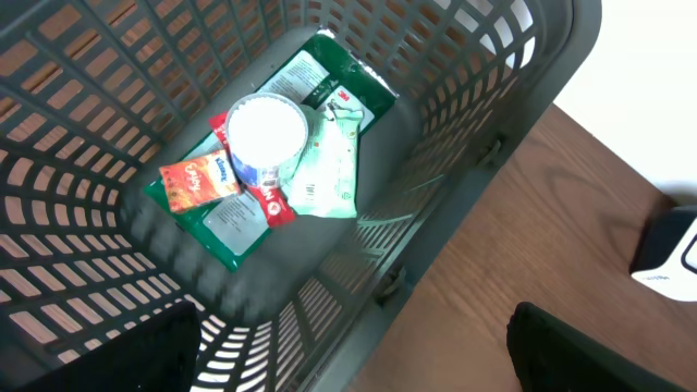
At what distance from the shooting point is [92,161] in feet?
1.10

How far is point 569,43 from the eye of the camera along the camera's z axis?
0.23 m

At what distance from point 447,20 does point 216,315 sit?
0.39 metres

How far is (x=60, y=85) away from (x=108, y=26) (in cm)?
5.6

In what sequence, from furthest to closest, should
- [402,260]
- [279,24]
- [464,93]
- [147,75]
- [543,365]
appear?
[279,24], [464,93], [147,75], [402,260], [543,365]

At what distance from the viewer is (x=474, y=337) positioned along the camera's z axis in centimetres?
47.2

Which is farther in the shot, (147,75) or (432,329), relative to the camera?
(432,329)

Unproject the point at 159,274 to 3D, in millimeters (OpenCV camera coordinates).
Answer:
(-205, 85, 376)

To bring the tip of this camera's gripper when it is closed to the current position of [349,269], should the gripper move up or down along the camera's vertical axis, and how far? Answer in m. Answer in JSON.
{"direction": "down", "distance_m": 0.025}

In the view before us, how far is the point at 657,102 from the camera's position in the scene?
17.56 inches

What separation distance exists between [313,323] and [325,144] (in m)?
0.23

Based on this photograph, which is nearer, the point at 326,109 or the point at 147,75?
the point at 147,75

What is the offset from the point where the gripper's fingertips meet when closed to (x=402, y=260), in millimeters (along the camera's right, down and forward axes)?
(29, 2, 101)

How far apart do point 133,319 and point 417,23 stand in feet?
1.25

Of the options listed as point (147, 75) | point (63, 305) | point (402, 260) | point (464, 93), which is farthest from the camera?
point (464, 93)

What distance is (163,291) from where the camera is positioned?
13.86 inches

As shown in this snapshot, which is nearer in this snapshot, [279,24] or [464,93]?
[464,93]

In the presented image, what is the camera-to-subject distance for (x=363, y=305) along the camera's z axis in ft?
0.62

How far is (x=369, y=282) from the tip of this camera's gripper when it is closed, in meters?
0.12

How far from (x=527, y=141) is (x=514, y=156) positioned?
35mm

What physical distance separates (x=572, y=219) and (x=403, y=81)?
32.8 cm

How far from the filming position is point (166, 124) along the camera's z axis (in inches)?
15.45

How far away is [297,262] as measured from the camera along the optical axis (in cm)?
42.7

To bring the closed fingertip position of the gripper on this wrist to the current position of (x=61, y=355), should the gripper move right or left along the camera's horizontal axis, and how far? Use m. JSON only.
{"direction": "left", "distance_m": 0.165}

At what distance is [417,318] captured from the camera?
1.530ft

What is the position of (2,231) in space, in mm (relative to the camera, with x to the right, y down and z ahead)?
(-247, 25, 248)

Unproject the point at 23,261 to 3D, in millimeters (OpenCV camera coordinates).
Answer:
(-226, 46, 242)
